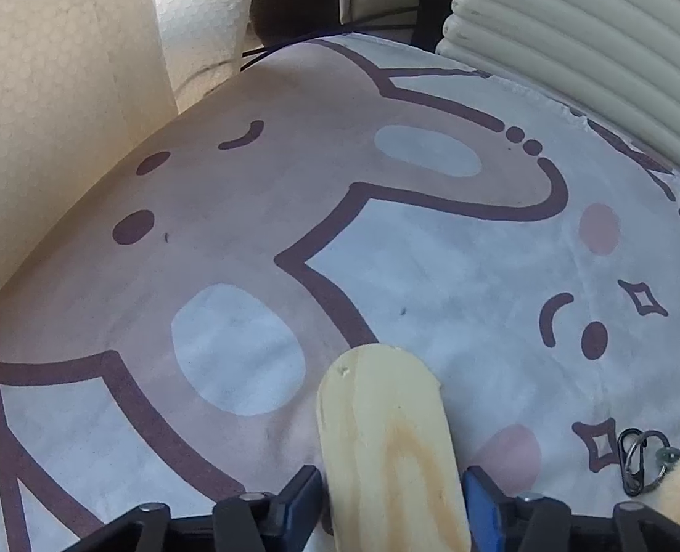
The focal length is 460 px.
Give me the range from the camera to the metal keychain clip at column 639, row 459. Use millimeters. About 166mm from the camera.
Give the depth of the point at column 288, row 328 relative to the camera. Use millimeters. Somewhere near 192mm.
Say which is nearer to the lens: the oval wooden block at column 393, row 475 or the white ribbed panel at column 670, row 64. I'd say the oval wooden block.
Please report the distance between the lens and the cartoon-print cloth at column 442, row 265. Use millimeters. Its depth is about 218mm.
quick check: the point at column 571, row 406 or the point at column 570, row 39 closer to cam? That's the point at column 571, row 406.
